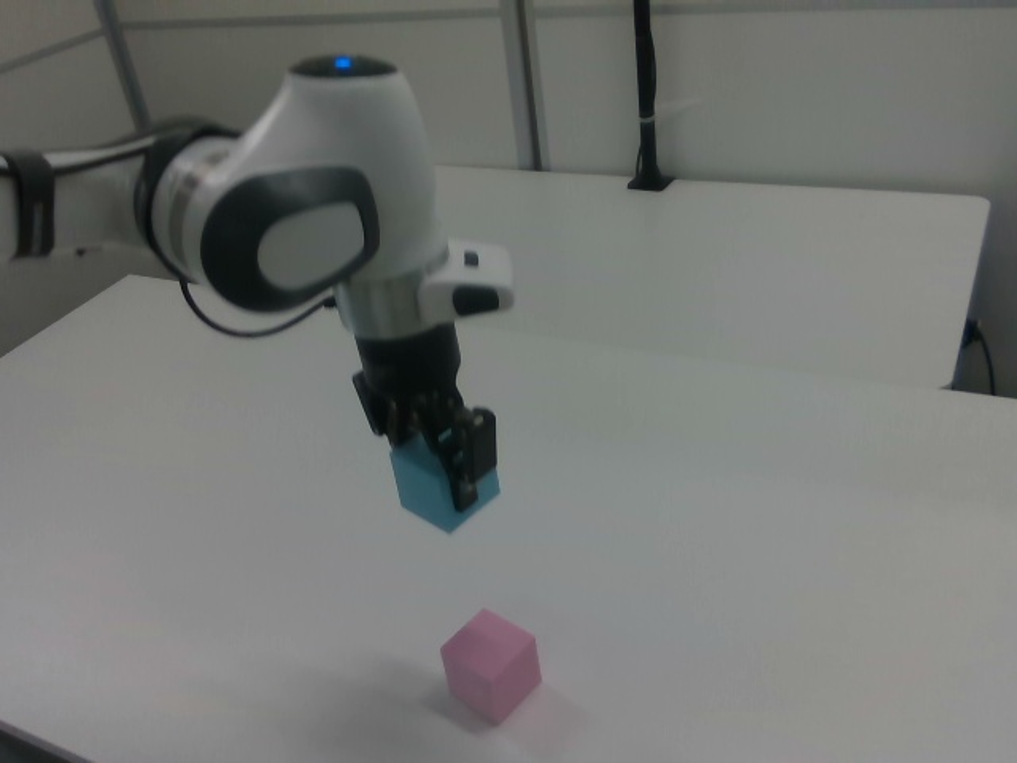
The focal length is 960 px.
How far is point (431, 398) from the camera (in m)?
0.718
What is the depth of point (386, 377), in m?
0.698
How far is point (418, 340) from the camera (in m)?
0.684
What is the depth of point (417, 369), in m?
0.693
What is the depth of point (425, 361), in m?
0.693
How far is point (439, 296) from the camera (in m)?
0.661
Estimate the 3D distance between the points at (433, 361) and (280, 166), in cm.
18.9
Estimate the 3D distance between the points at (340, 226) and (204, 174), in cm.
8.6
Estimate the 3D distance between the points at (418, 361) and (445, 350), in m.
0.024
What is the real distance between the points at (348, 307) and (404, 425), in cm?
13.6
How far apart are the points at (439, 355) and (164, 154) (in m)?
0.227
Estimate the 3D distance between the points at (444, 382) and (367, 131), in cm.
20.0
